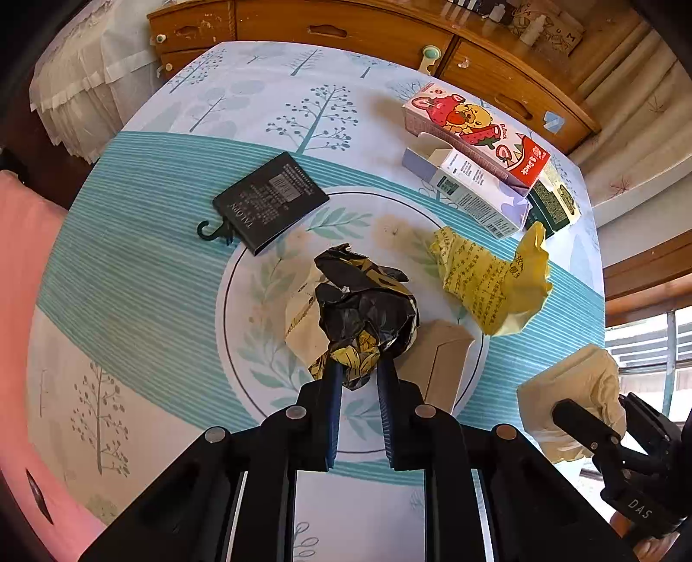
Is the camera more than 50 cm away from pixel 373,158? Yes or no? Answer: No
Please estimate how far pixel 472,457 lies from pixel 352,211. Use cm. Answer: 18.0 cm
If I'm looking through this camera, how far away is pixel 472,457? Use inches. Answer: 2.6 in
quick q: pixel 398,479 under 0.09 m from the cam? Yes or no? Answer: No
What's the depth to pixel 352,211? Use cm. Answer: 19.8 cm
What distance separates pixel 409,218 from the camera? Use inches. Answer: 8.1 in
